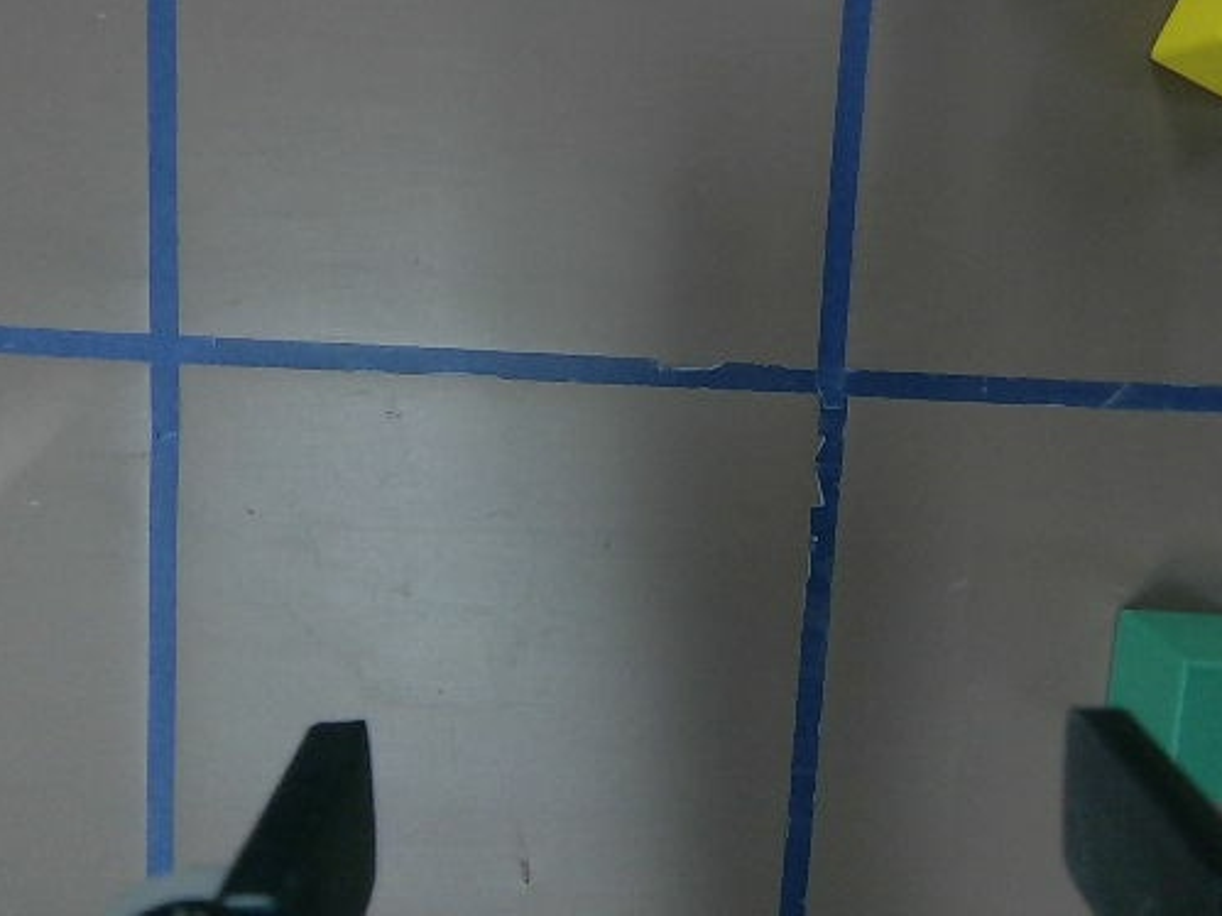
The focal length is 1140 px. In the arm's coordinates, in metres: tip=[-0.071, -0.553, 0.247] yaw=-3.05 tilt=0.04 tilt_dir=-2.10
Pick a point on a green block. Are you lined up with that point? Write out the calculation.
Green block: at (1215, 689)
Where the gripper would land: (643, 436)
Error right in the image ≈ 0.187 m
Error up in the image ≈ -0.082 m
Image right, in the arm's axes = (cos(yaw), sin(yaw)) = (cos(-3.05), sin(-3.05)) = (-0.996, -0.091)
Image up, in the arm's axes = (-sin(yaw), cos(yaw)) = (0.091, -0.996)
Move = error right × image right + error up × image up = 0.187 × (-0.996, -0.091) + (-0.082) × (0.091, -0.996) = (-0.194, 0.065) m
New position = tip + move = (-0.071, -0.553) + (-0.194, 0.065) = (-0.265, -0.488) m
Length of the move = √((-0.194)² + 0.065²) = 0.205 m
Lined up (within 0.02 m)? 0.205 ≥ 0.02, so no
